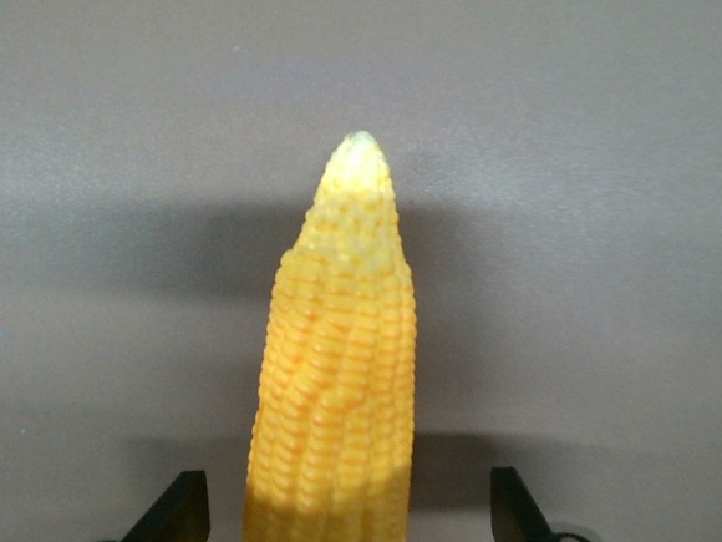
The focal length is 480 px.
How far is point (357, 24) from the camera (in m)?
0.141
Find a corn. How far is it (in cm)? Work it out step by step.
Pixel: (328, 472)
Edge pixels: (262, 361), (414, 375)
Span in the image = √((414 - 262)² + (375 - 361)²) = 153 px
True span ≈ 4.1 cm
Distance = focal length × true span / span in the image = 480 × 4.1 / 153 = 12.9 cm
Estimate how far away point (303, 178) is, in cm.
14.9
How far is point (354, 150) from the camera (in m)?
0.130
